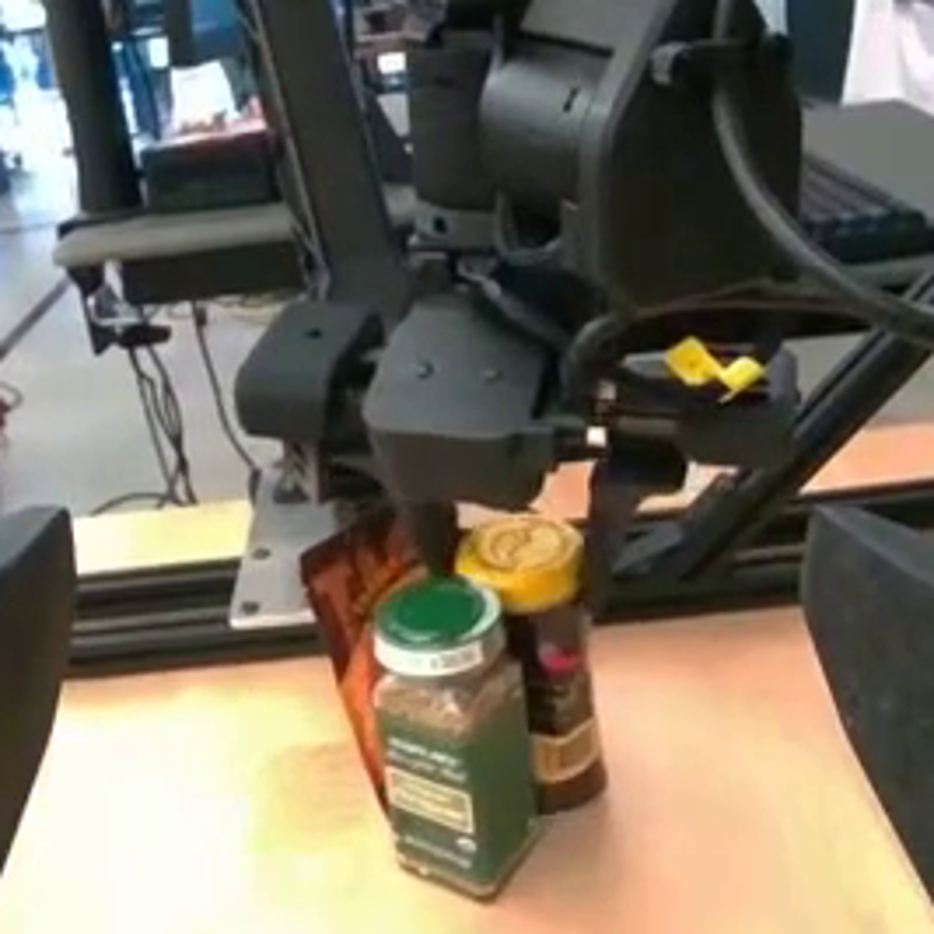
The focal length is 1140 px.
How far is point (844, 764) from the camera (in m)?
0.44
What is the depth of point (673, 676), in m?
0.50
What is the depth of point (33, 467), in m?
2.94
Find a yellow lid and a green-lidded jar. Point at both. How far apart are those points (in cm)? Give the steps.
Yellow lid: at (522, 550), depth: about 41.1 cm
Green-lidded jar: at (453, 694), depth: about 37.8 cm
Difference across the image: about 5.1 cm
Depth difference = 41.1 - 37.8 = 3.3 cm
Distance = sqrt(difference across the image^2 + depth difference^2) = sqrt(5.1^2 + 3.3^2) = 6.1 cm
